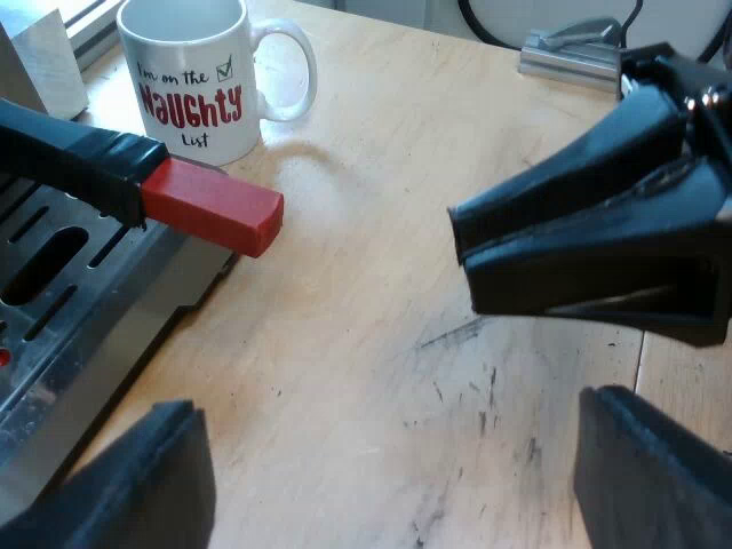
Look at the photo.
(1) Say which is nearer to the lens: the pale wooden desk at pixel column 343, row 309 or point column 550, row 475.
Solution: point column 550, row 475
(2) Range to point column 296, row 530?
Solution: about 32.0 cm
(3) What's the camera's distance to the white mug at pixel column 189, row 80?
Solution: about 43.5 cm
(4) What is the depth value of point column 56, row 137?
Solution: about 24.8 cm
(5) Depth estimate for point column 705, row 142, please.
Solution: about 19.7 cm
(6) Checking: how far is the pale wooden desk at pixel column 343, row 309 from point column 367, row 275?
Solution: about 3.1 cm
